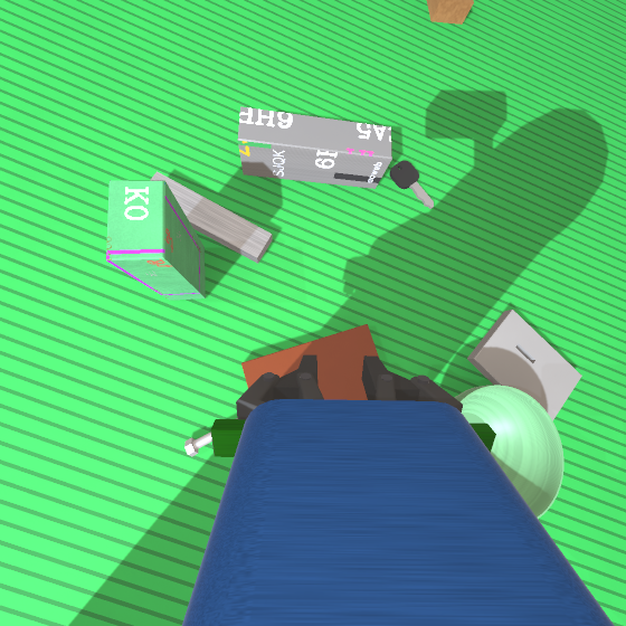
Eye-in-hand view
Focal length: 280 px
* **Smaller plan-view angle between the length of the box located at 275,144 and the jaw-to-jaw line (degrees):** 0
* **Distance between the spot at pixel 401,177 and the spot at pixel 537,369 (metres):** 0.191
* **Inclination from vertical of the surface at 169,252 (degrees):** 1
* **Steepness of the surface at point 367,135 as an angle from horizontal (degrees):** 0
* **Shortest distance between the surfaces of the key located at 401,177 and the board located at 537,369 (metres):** 0.106
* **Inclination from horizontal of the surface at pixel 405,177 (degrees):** 0
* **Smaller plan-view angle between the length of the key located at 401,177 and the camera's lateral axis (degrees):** 52
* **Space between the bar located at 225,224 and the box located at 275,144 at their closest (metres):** 0.038
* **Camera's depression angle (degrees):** 77
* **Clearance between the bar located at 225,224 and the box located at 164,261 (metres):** 0.009
